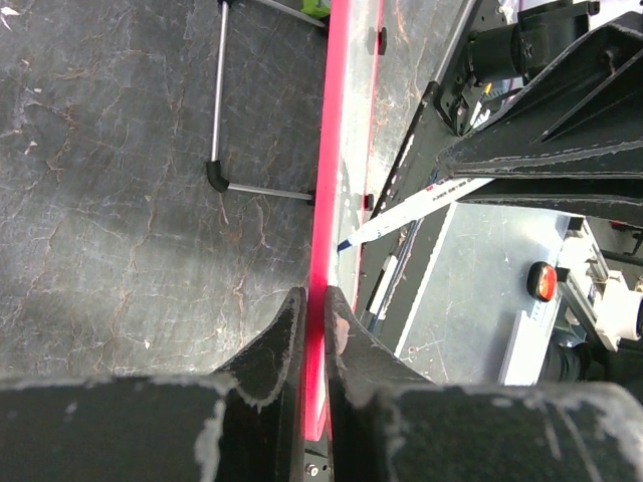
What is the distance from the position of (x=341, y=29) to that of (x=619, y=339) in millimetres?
1133

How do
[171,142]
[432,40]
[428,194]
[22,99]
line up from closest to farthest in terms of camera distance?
[428,194] → [22,99] → [171,142] → [432,40]

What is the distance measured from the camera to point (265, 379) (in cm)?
7.6

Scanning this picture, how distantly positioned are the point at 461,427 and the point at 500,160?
151 millimetres

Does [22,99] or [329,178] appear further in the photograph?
[22,99]

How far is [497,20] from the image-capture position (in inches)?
22.92

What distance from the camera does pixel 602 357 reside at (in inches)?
38.51

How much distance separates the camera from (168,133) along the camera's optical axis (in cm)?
30.8

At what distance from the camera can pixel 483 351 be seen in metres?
0.663

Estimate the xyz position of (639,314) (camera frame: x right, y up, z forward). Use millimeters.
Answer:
(739, -171, 999)

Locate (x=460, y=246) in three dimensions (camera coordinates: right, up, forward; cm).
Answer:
(18.9, -0.7, 58.9)

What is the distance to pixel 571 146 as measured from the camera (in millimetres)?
155

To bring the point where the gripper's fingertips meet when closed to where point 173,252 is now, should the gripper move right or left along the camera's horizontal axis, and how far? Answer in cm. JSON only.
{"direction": "left", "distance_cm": 10.7}

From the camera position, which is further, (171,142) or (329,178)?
(171,142)

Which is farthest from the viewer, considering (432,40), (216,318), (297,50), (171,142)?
(432,40)

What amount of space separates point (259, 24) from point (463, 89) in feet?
0.978

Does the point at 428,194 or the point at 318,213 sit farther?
the point at 428,194

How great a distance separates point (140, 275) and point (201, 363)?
0.291ft

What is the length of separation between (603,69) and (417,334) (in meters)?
0.414

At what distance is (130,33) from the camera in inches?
11.20

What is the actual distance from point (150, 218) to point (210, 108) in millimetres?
94

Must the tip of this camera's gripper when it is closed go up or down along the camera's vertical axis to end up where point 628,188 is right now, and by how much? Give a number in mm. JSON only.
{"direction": "up", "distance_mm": 38}

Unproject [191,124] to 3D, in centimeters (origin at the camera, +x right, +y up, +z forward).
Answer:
(-9.6, 8.6, 31.9)

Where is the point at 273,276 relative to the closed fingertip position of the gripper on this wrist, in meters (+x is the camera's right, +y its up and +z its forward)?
(-0.040, -0.012, 0.233)

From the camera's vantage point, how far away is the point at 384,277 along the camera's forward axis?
19.25 inches

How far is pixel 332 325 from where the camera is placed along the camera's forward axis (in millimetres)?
107

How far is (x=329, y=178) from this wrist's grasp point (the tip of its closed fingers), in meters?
0.041
